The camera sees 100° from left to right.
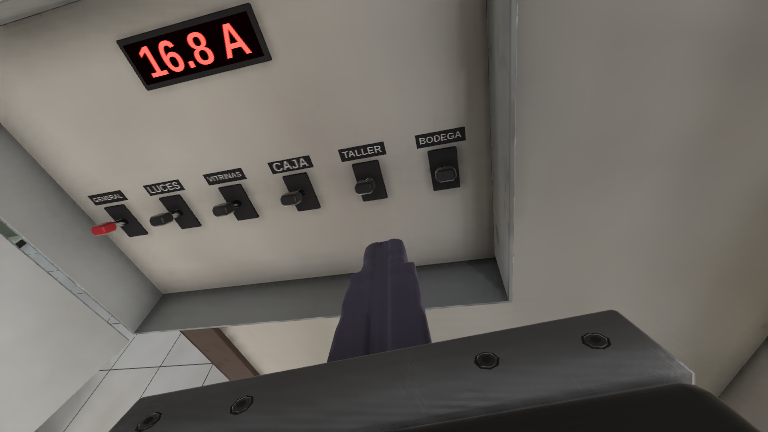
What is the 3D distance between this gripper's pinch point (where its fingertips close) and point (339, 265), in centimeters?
18.7

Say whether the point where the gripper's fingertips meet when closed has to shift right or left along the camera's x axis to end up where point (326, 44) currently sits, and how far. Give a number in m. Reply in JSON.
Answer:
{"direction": "left", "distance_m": 0.043}

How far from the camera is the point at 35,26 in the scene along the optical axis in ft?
0.761

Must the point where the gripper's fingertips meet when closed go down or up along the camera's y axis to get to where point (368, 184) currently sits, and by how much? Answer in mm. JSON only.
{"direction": "up", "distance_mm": 50}

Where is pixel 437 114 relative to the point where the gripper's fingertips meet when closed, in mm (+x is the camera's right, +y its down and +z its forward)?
(39, -104, 68)

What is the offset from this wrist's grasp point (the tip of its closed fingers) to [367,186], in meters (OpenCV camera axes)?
(-0.016, -0.049, 0.075)

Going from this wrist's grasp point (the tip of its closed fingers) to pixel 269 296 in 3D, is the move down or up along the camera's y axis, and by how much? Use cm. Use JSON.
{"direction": "down", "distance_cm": 6.7}

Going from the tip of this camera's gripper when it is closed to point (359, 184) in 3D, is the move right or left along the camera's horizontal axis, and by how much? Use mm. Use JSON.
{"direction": "left", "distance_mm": 22}

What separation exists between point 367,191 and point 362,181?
0.010 meters

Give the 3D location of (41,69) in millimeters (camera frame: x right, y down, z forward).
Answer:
(-265, -113, 250)

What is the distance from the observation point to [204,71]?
242mm

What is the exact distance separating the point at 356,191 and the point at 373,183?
1.5cm

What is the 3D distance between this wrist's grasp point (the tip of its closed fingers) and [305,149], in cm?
14.3

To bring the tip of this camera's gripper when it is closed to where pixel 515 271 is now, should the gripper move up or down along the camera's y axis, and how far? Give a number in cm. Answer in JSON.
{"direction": "down", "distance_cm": 4.8}

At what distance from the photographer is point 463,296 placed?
31.1cm

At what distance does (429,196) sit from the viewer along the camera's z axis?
298mm

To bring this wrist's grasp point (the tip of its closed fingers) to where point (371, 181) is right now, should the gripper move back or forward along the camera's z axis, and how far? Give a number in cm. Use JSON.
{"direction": "forward", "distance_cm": 8.1}

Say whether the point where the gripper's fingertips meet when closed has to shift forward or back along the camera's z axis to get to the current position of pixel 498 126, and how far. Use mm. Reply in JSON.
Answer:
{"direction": "forward", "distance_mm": 47}

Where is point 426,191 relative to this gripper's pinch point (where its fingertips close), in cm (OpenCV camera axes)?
(3.6, -4.8, 11.1)
